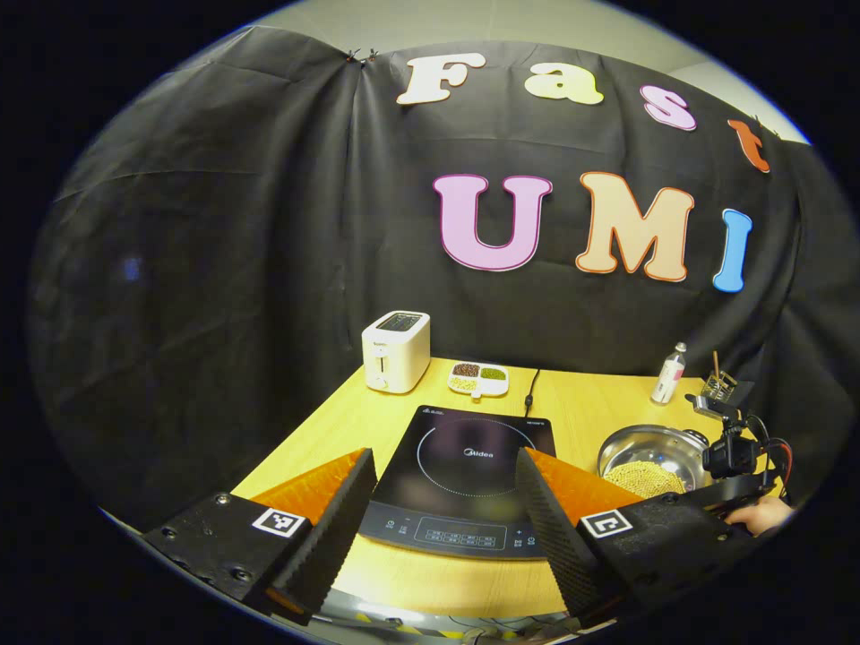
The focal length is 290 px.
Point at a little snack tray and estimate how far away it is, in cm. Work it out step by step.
Location: (477, 377)
Opposite edges: (447, 377), (509, 384)
Size in pixels = √((509 - 447)² + (384 - 377)²) = 62 px
Real size ≈ 15.7 cm
Distance from the camera = focal length · real size / size in pixels = 290 · 15.7 / 62 = 73.4 cm
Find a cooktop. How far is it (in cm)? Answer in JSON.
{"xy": [461, 478], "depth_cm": 37.0}
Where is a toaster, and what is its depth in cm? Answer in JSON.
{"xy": [395, 352], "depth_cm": 60.8}
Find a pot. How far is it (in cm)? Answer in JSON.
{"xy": [652, 458], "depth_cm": 36.4}
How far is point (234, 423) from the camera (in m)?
0.527
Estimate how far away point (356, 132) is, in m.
0.653
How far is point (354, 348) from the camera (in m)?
0.911
